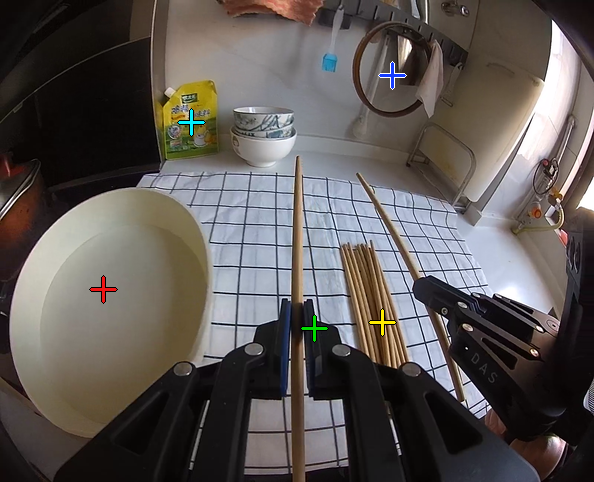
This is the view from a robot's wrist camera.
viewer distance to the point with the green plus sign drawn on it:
4 inches
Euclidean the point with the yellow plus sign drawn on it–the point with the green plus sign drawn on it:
7 inches
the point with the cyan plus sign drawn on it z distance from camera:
16 inches
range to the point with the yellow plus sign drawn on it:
10 inches
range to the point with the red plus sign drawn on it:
8 inches
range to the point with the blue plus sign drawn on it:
15 inches
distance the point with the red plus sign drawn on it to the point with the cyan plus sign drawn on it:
15 inches
